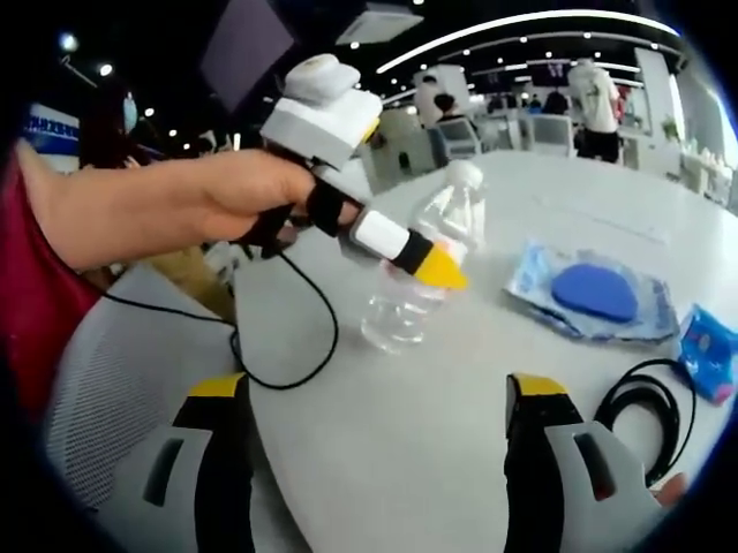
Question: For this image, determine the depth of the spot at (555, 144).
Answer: Approximately 1581 mm.

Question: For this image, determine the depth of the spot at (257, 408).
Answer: Approximately 207 mm.

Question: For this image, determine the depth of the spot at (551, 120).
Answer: Approximately 1438 mm.

